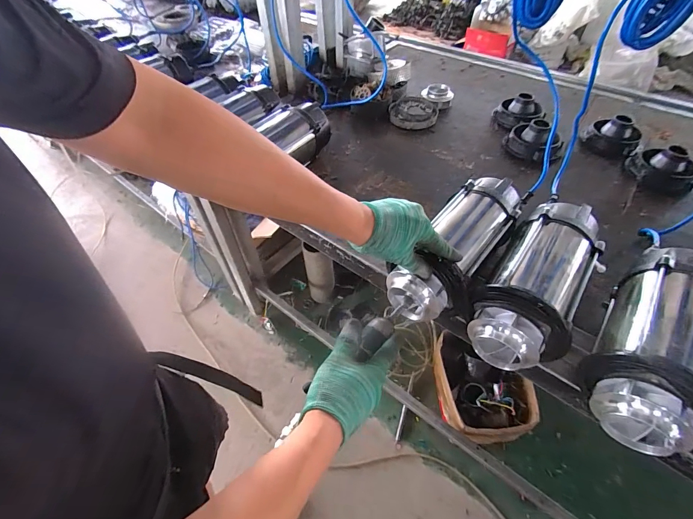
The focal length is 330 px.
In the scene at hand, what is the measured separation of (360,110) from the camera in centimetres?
102.2

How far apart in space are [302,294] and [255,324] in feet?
0.799

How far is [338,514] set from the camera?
1045 mm

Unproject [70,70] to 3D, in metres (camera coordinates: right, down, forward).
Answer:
(-0.192, -0.131, 0.233)

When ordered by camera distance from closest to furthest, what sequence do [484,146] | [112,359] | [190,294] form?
[112,359], [484,146], [190,294]

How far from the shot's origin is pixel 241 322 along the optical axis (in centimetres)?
148.5

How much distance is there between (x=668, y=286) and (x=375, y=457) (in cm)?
99.1

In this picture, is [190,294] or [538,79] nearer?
[538,79]

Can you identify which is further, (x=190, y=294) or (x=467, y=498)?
(x=190, y=294)

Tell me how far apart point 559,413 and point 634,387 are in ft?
3.298

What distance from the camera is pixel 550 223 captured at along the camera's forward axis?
0.539 metres

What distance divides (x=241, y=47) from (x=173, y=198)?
0.688 m

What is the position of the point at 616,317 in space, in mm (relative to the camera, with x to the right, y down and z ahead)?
(424, 91, 526)

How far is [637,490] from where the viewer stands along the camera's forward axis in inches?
40.96

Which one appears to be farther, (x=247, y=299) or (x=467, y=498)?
(x=247, y=299)

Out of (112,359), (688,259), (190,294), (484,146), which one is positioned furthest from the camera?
(190,294)

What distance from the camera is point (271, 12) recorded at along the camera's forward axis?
3.066ft

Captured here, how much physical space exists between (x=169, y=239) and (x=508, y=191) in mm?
1773

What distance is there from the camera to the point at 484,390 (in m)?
1.092

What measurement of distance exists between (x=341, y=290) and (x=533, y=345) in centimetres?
114.9

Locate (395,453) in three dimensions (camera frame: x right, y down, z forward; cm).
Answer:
(16.8, 66.8, 114.9)

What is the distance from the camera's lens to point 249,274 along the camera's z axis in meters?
1.351

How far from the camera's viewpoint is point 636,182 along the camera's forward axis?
0.794 metres
